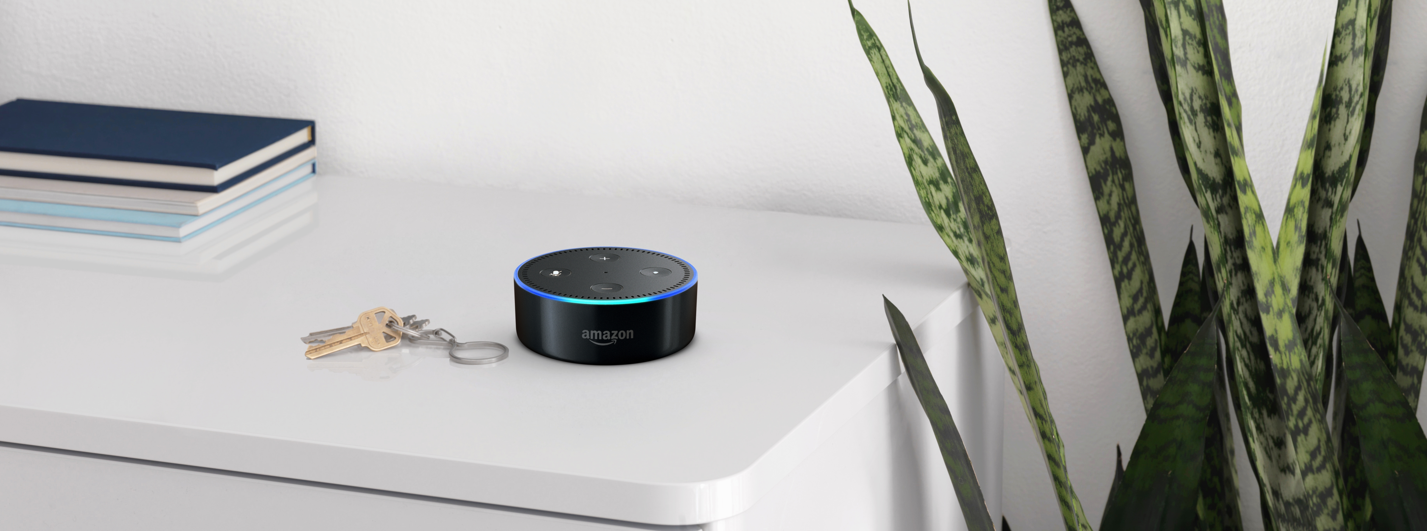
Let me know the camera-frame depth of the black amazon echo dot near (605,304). 63.8 cm.
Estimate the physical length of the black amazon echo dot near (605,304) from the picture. 8.2 cm.
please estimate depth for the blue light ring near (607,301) 63.8 cm.
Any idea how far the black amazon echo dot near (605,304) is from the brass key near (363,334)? 12.2 cm.
